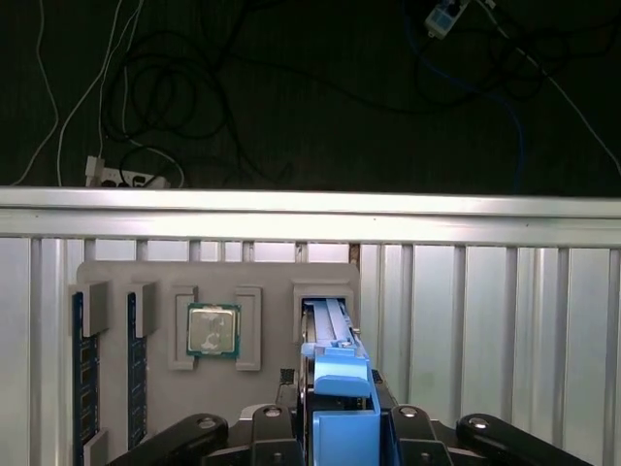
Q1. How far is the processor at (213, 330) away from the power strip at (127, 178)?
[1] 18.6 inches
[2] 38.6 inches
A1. 2

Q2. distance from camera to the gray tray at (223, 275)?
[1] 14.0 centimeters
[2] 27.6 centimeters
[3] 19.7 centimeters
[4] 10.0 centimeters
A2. 2

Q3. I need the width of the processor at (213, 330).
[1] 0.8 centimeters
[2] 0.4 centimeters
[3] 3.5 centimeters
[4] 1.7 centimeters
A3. 3

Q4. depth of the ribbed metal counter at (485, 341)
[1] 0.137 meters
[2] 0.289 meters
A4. 2

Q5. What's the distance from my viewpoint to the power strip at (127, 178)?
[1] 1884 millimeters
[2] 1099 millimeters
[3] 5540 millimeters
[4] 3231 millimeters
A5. 2

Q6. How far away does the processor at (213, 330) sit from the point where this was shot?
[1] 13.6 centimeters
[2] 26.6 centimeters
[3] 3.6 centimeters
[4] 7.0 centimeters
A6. 2

